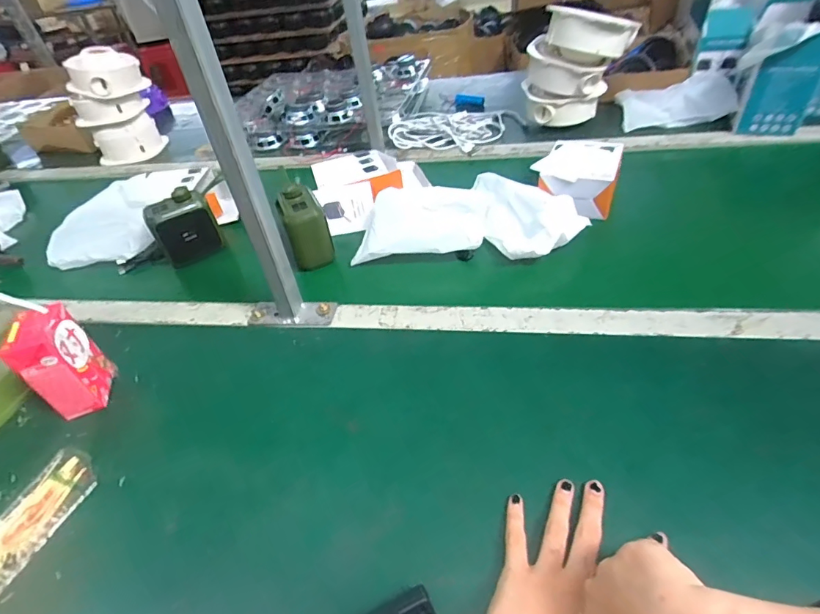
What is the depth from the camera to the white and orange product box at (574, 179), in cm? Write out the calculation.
Opposite edges: (530, 167), (620, 167)
Physical span across the line of sight ~ 13.2 cm
Span in the image = 620 - 530 = 90 px
Focal length ~ 450 px
Distance = focal length * physical span / span in the image = 450 * 13.2 / 90 = 66.0 cm
